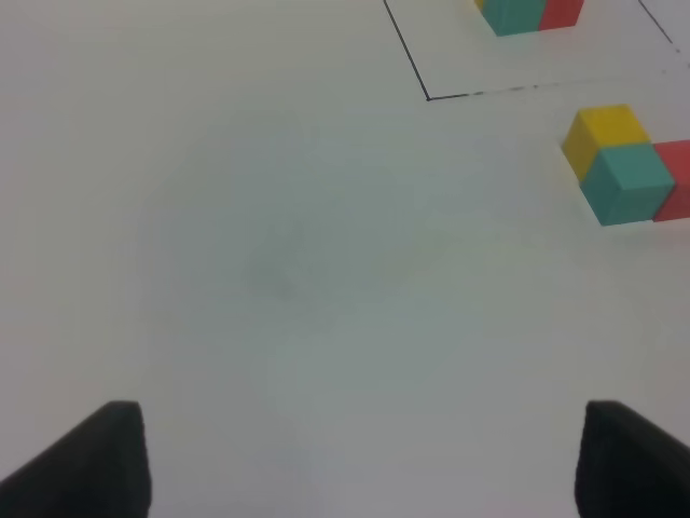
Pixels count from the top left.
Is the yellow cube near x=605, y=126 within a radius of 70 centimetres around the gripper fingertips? yep
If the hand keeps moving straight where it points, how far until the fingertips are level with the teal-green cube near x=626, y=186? ~32.4 centimetres
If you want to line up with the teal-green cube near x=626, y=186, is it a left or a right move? right
